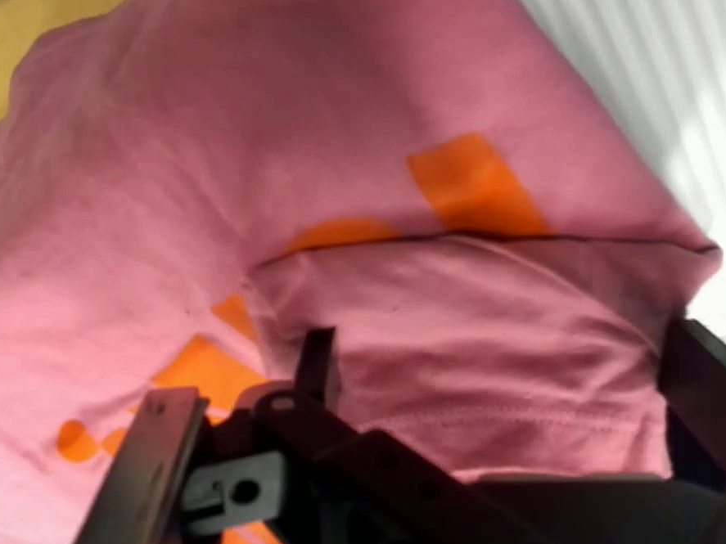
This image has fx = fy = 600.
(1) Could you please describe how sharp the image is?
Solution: Somewhat soft and slightly blurry.
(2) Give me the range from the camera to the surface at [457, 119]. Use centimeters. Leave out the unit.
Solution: 13.2
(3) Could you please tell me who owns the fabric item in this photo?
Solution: I'm afraid I can't tell who owns it from the photo.
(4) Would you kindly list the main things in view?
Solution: Pink fabric with orange shapes, dark gripper parts, a white ridged surface, and a yellow patch in the corner.
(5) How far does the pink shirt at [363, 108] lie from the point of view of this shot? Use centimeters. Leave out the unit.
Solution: 13.2
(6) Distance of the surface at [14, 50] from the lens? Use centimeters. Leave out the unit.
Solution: 37.1
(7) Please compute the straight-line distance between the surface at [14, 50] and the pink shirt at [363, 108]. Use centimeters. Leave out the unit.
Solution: 33.0
